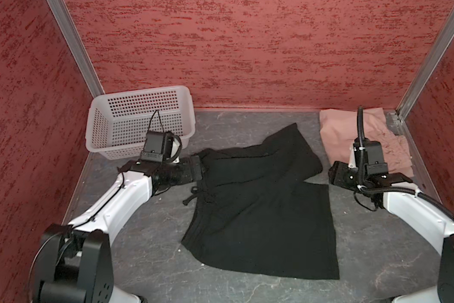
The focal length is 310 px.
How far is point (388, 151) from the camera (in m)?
1.061
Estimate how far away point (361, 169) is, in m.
0.706
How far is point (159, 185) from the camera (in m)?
0.665
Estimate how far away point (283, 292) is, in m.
0.817
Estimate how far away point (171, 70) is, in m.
1.113
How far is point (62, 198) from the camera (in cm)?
98.1
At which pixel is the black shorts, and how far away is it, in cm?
(261, 206), 95.2 cm
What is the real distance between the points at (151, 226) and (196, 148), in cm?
31.1
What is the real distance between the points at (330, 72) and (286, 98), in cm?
19.1
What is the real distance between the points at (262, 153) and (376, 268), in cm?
48.1
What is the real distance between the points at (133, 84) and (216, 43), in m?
0.370
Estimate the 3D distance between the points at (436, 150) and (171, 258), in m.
0.935
